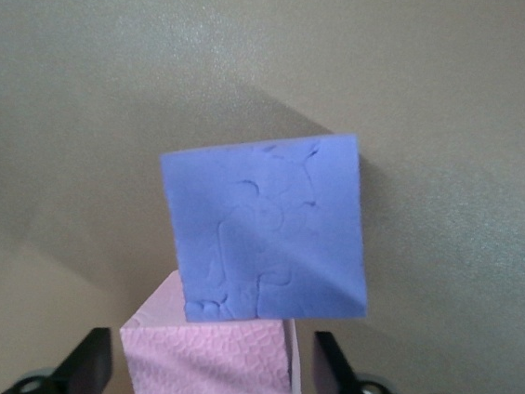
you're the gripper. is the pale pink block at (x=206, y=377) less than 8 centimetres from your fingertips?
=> Yes
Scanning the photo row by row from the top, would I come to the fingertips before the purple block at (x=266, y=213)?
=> No.
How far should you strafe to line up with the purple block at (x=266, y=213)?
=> Roughly 2.0 centimetres to the right for the purple block at (x=266, y=213).
